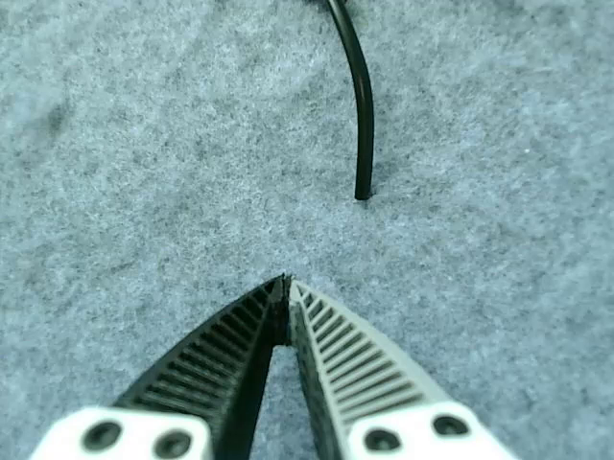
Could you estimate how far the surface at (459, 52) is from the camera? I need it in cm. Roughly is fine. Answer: 12 cm
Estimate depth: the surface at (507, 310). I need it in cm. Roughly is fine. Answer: 12 cm
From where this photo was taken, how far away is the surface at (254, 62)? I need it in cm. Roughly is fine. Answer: 13 cm
